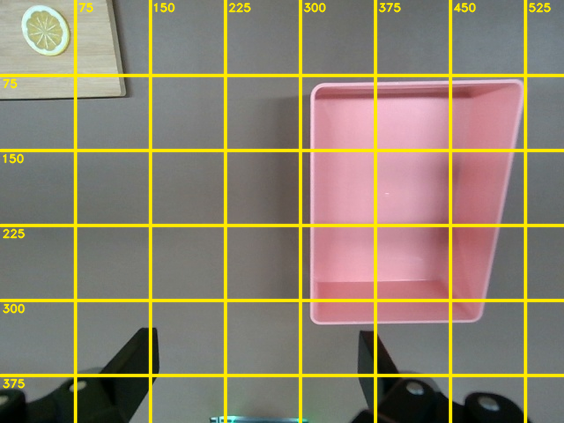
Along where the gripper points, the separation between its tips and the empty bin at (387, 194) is 36 centimetres.
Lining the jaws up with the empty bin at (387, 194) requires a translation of 17 centimetres to the right and 5 centimetres up.
